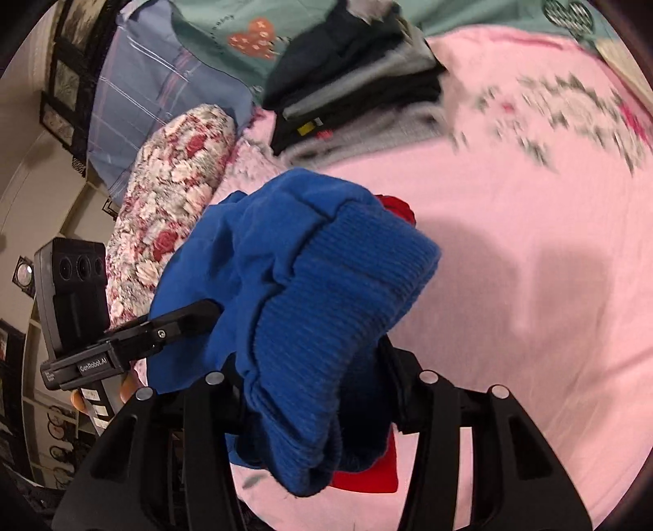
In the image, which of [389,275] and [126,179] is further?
[126,179]

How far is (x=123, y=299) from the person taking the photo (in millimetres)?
454

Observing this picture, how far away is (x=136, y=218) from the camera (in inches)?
22.36

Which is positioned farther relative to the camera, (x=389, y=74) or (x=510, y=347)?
(x=389, y=74)

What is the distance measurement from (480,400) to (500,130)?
0.304 meters

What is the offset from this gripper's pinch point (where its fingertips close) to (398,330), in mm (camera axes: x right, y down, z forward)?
(63, 18, 73)

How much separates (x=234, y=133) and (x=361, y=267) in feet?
2.405

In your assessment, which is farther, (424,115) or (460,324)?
(424,115)

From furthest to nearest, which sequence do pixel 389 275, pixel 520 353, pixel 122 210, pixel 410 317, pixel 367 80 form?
1. pixel 122 210
2. pixel 367 80
3. pixel 410 317
4. pixel 520 353
5. pixel 389 275

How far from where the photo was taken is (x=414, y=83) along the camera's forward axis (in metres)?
0.220

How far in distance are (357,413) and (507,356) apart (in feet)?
0.442

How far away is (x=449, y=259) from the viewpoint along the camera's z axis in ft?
0.668

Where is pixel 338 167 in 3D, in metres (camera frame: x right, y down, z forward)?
(0.023, -0.145, 0.350)

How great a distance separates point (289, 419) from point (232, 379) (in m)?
0.028

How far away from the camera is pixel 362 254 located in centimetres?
7.8

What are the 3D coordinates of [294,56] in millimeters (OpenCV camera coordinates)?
(-42, -298, 263)

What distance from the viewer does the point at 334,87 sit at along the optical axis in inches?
9.98

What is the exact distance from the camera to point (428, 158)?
264 millimetres

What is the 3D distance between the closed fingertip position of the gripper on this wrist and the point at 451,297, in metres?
0.121

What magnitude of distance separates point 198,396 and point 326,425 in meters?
0.041

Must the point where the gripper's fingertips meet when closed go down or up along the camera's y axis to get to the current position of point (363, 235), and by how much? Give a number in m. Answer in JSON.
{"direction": "up", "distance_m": 0.046}

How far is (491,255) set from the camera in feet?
0.594

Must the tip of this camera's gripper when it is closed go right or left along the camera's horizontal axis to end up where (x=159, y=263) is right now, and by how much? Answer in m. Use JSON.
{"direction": "left", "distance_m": 0.388}

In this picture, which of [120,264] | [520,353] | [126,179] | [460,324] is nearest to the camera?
[520,353]

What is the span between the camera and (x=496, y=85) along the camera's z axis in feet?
0.749

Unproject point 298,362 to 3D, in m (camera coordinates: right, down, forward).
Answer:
(-0.007, 0.029, 0.070)

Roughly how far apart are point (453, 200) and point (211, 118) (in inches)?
25.67
